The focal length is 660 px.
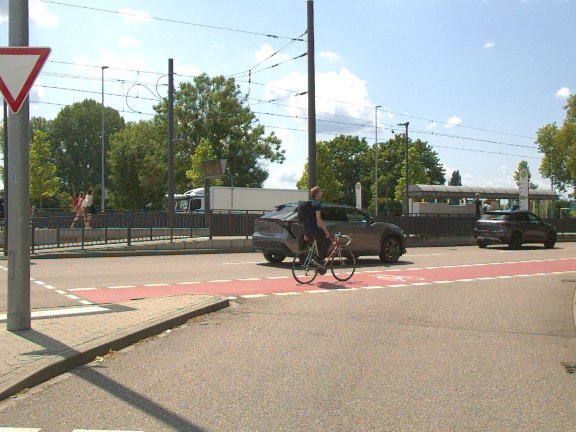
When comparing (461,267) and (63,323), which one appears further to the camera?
(461,267)

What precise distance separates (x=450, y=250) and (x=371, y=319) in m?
16.6

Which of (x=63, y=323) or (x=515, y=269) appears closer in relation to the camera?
(x=63, y=323)

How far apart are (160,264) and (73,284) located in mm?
4957

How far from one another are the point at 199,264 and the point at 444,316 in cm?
916

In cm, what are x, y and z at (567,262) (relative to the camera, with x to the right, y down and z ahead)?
(830, 133, 1940)

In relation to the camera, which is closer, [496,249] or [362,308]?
[362,308]

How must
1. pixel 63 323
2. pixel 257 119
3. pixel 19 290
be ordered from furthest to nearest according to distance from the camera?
pixel 257 119 → pixel 19 290 → pixel 63 323

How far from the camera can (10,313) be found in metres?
9.38

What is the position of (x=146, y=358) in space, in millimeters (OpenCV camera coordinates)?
(-1466, 1402, 6813)

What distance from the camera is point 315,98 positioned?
2492 centimetres

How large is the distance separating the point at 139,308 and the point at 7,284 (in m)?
4.29

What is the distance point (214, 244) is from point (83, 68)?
46.2ft

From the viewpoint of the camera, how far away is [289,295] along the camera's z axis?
11706mm

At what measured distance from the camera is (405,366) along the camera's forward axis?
21.7 feet

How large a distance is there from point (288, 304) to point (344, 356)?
12.0 feet

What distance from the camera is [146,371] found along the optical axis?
20.4 feet

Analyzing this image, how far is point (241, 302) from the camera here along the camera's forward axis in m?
10.9

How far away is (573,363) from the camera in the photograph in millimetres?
6828

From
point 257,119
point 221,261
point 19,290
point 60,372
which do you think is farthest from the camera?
point 257,119

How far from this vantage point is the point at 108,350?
6.93 meters

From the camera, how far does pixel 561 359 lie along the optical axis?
692cm

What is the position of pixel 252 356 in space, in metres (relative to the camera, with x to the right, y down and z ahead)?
(-0.38, 1.42, 7.01)
